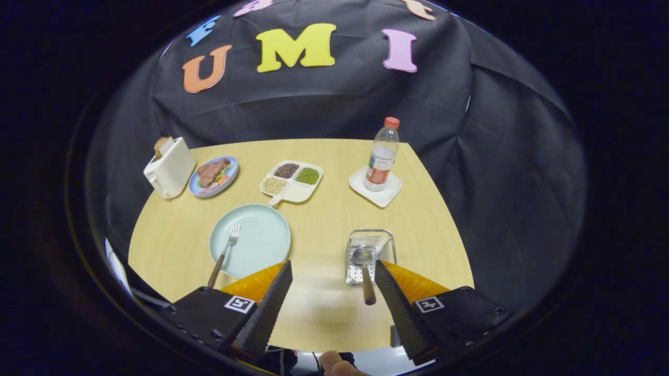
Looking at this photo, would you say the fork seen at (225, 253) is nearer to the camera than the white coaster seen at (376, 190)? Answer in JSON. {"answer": true}
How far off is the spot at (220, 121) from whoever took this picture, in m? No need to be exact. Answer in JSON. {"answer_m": 0.62}
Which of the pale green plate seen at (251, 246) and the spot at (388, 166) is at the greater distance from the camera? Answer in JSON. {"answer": "spot at (388, 166)"}
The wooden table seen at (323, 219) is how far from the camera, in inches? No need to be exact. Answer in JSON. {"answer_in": 16}
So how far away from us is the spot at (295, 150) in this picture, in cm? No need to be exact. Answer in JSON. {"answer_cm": 62}
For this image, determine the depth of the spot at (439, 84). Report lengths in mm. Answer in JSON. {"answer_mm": 525}
